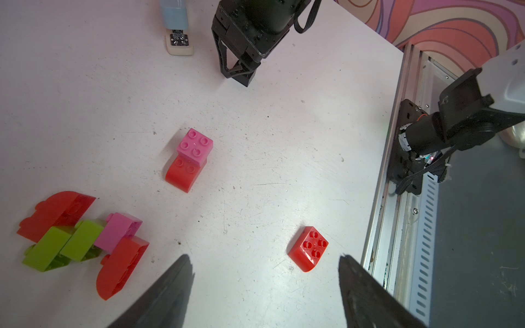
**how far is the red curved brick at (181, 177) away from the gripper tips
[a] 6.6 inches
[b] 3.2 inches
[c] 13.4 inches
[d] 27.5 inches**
a

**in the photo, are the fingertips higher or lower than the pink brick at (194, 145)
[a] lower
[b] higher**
a

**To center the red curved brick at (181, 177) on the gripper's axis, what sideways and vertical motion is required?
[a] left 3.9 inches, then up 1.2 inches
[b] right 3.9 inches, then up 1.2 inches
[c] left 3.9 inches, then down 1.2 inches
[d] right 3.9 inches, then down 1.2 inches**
c

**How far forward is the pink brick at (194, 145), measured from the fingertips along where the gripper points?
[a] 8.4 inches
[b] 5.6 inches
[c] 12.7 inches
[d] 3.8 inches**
b

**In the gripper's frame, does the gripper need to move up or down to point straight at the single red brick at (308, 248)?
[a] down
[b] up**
a

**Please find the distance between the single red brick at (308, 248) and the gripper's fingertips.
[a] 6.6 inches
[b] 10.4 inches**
a

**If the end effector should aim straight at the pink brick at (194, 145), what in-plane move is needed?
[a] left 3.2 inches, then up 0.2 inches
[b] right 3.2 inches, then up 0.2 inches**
a

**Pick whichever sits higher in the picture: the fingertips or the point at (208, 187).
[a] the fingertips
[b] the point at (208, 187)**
b

